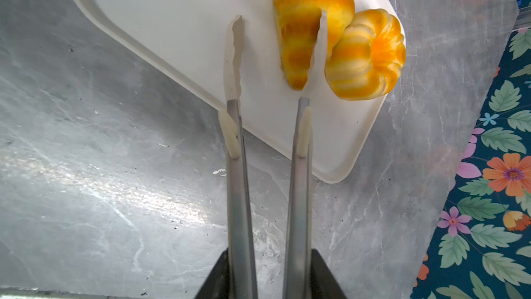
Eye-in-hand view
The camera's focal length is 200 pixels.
**Would going 250 mm forward take the gripper's fingertips beyond the croissant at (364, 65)?**
Yes

**which way from the jaws is the croissant in the image, right or left?**
Right

**Which way — right or left — should the gripper move to line up with the white tray at (167, 13)?**
Left

